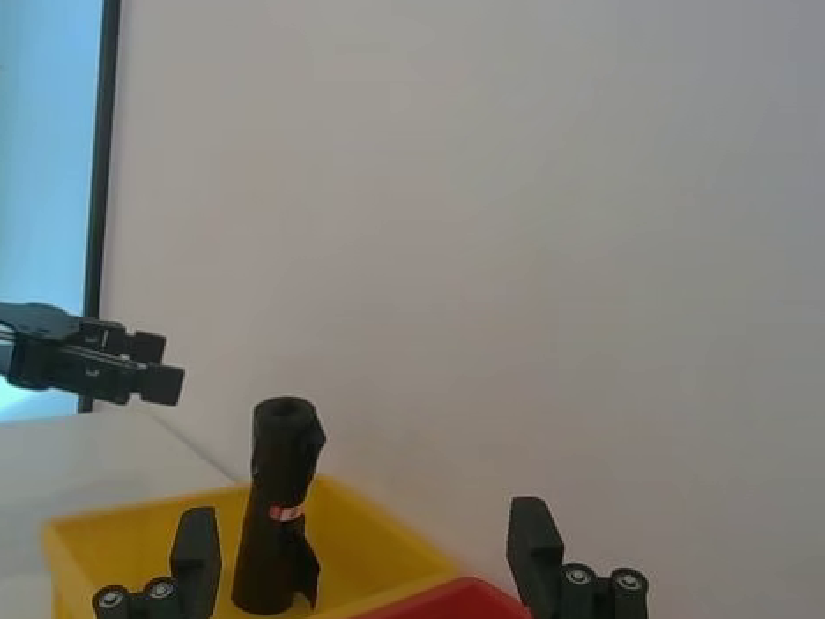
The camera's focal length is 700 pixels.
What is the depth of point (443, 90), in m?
0.503
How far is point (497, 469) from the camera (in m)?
0.490
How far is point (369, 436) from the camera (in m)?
0.585
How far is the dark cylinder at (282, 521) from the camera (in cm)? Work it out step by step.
Physical size ≈ 16.3 cm
Edges: (271, 614), (298, 399)
Size in pixels = √((298 − 271)² + (614 − 399)²) = 217 px
Depth = focal length × physical size ÷ size in pixels = 700 × 16.3 ÷ 217 = 52.6 cm
